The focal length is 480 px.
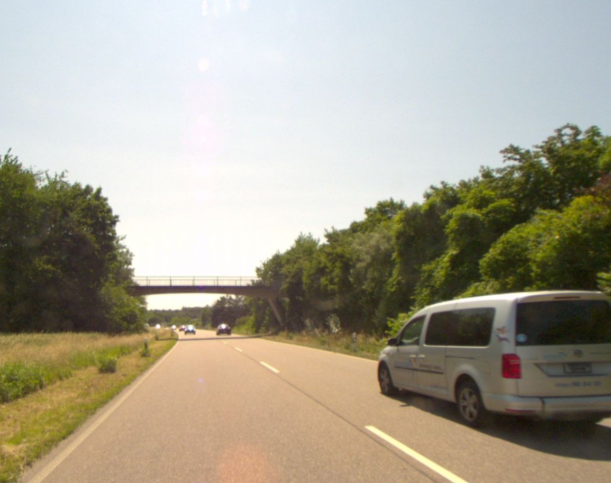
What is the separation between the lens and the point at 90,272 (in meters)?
40.0

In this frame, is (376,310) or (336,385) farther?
(376,310)

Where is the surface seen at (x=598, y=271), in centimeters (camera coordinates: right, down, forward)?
(766, 99, 1519)

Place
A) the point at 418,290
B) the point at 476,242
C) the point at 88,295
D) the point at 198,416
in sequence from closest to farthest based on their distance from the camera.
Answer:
the point at 198,416
the point at 476,242
the point at 418,290
the point at 88,295

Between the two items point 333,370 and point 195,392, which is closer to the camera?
point 195,392

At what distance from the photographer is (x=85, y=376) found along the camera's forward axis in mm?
14135

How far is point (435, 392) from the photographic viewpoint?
7927 mm

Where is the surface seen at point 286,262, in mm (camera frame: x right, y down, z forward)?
(-2865, 2647, 61107)

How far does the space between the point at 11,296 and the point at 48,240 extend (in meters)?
6.03

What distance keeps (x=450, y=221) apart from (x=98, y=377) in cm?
1892

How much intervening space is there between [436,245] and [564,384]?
70.8ft

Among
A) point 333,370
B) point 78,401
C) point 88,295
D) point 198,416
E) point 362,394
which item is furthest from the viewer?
point 88,295

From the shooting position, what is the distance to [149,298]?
60.0 meters

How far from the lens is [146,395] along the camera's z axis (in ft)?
34.0

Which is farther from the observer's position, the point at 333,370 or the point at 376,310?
the point at 376,310

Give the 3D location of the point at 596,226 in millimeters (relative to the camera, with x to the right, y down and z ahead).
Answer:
(7222, -186, 14649)

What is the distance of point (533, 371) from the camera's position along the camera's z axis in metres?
5.84

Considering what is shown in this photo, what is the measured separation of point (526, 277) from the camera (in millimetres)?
17701

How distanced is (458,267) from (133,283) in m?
44.4

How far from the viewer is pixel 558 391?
214 inches

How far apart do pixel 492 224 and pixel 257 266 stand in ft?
148

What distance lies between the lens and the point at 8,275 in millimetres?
38865

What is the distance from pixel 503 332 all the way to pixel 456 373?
40.2 inches
